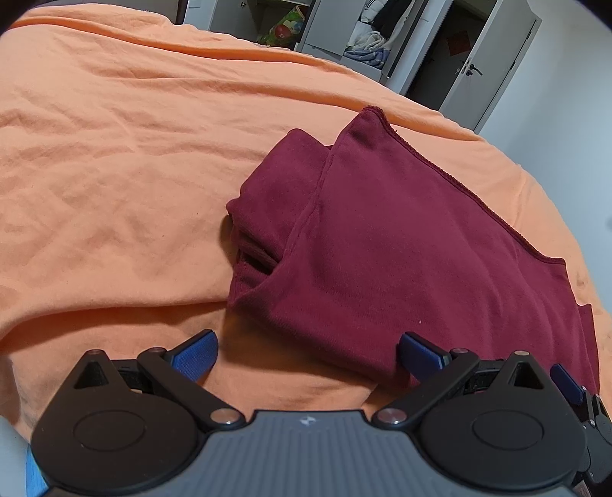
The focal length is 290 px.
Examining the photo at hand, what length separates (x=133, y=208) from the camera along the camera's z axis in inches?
6.20

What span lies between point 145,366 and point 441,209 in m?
0.28

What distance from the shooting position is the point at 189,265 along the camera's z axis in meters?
0.16

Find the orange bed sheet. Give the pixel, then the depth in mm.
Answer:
[114, 152], 190 mm

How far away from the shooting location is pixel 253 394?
0.424ft

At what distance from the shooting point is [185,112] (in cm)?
26.9

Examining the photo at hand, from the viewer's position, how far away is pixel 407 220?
9.01 inches

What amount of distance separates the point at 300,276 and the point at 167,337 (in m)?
0.08

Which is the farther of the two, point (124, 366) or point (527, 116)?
point (527, 116)

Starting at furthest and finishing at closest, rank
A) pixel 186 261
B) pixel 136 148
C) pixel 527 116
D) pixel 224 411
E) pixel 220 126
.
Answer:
1. pixel 527 116
2. pixel 220 126
3. pixel 136 148
4. pixel 186 261
5. pixel 224 411

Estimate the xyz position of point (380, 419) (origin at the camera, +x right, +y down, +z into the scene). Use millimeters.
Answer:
(17, 39, 63)

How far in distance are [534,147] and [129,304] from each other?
292.4 centimetres

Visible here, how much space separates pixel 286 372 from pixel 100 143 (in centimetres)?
23.8

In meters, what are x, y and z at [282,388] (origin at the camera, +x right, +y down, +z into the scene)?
(-0.014, 0.063, 0.136)

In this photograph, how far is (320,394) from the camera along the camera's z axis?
0.461ft

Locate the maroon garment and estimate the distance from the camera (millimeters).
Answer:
[402, 244], 204 millimeters

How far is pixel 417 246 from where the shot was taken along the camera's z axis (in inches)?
8.17

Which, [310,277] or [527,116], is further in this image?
[527,116]

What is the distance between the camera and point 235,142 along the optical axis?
0.816 ft
